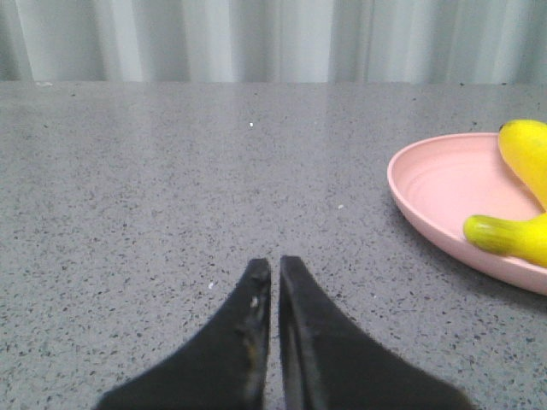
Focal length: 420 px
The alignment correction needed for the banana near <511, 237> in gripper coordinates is 4.5 in to the right and 0.9 in down.
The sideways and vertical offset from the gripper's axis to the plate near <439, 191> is 5.0 in to the right and 1.7 in down.
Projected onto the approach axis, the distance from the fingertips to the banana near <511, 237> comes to 3.3 in.
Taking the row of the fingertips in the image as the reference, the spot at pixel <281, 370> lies below it.
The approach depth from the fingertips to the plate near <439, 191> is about 7.8 in.
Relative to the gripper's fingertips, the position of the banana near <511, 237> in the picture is higher.
